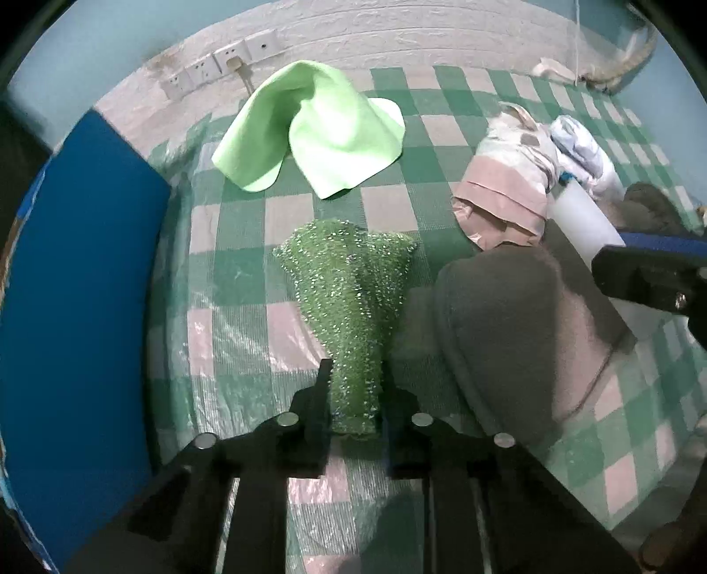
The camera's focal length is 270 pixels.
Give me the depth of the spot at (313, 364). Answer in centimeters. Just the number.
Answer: 12.7
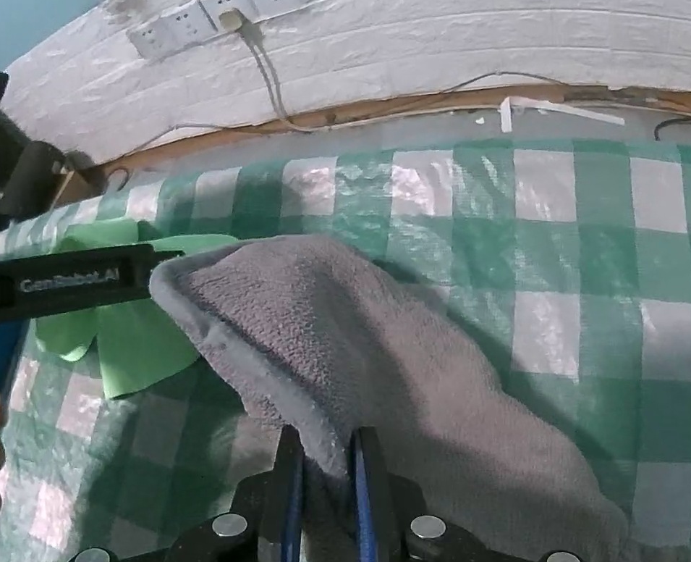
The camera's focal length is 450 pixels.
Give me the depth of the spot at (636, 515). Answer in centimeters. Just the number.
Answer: 12.7
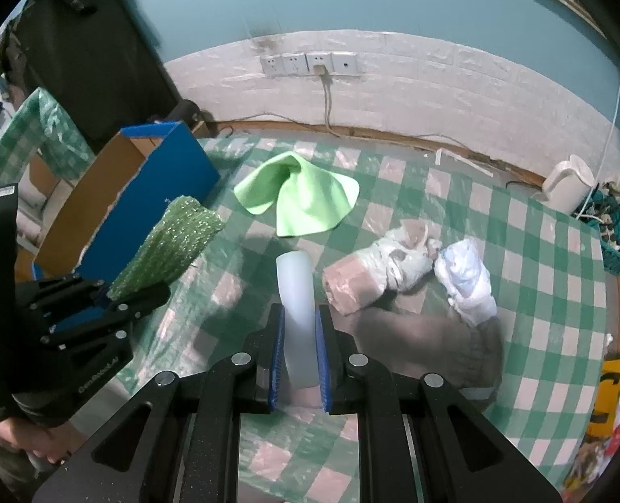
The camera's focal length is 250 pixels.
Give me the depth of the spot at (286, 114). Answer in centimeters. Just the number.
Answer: 86.6
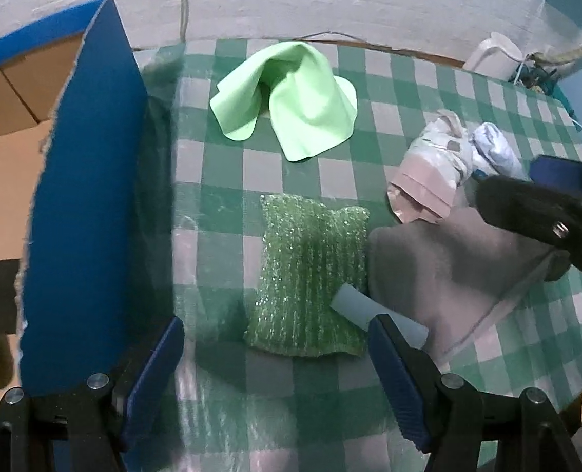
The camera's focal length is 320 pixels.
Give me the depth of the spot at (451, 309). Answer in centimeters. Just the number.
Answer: 19.6
